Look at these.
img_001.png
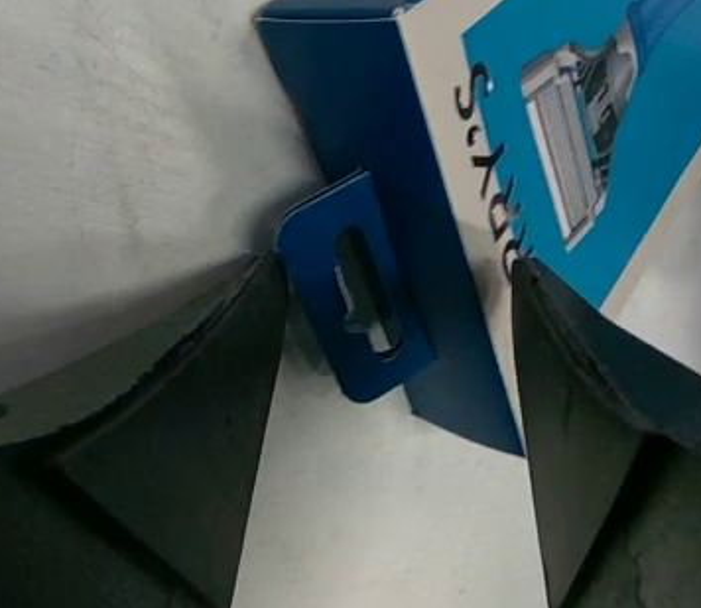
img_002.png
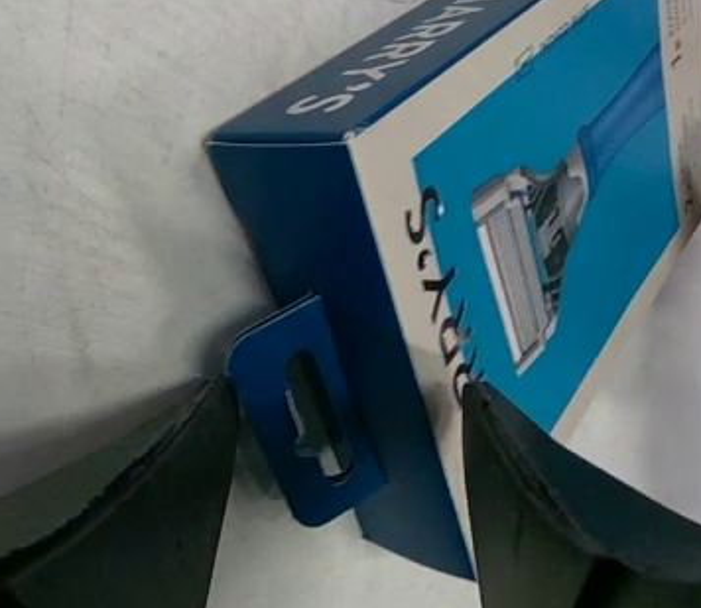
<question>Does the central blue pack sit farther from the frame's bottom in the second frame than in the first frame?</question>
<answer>no</answer>
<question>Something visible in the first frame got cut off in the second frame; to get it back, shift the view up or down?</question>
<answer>down</answer>
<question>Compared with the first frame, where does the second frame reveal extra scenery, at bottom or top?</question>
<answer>top</answer>
